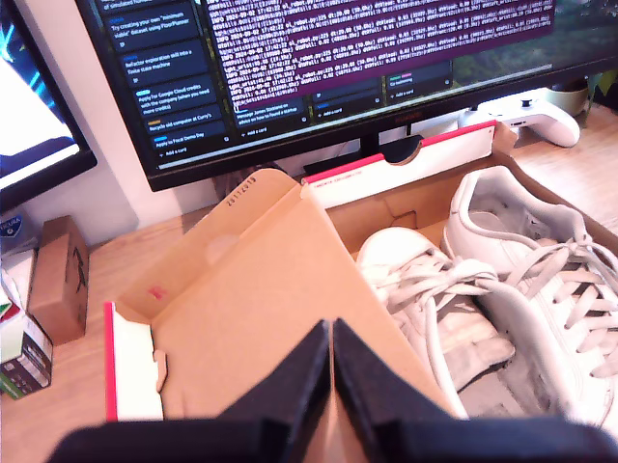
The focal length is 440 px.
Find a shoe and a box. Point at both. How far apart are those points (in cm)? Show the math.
Shoe: pixel (539, 255), depth: about 31.5 cm
Box: pixel (59, 294), depth: about 41.9 cm
Offset across the image: about 40.8 cm
Depth offset = 41.9 - 31.5 = 10.4 cm
Distance = sqrt(offset across the image^2 + depth offset^2) = sqrt(40.8^2 + 10.4^2) = 42.1 cm
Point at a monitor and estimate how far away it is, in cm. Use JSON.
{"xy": [226, 86], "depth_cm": 40.4}
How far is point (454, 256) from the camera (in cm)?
40.1
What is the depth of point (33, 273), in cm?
45.9
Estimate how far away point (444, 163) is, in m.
0.45
